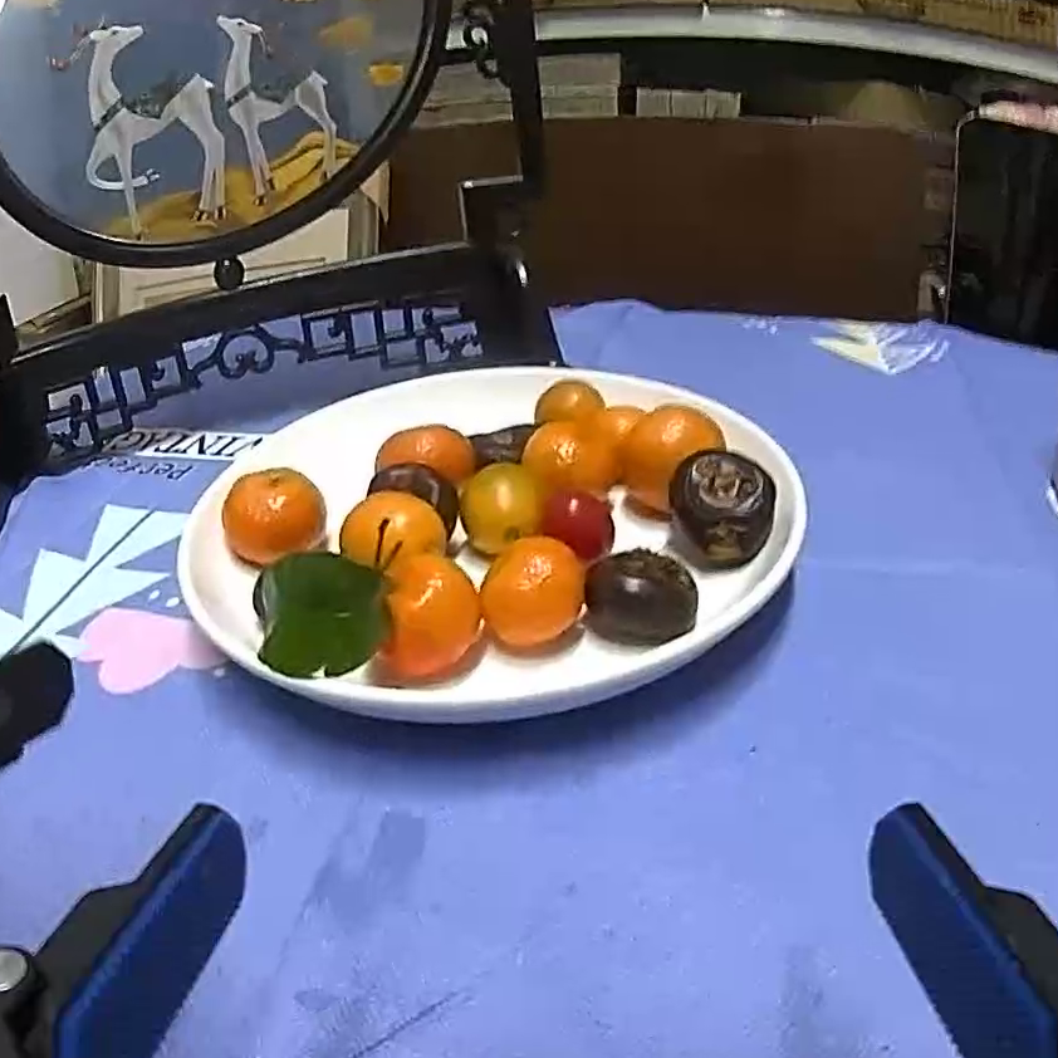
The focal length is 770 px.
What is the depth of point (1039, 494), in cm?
35.1
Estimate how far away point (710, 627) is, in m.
0.227
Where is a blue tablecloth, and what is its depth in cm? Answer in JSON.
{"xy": [618, 1048], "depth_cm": 16.0}
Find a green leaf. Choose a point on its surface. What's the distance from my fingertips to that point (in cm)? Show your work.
Where the fingertips would meet: at (560, 800), depth ≈ 12.9 cm
Green leaf: at (323, 615), depth ≈ 21.5 cm
Forward = object depth - fingertip depth = 21.5 - 12.9 = 8.6 cm
Right of the fingertips ≈ -6.7 cm
Down from the fingertips ≈ -2.9 cm
Distance = √(forward² + right² + down²) = √(8.6² + (-6.7)² + (-2.9)²) = 11.3 cm
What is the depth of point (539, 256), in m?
1.116
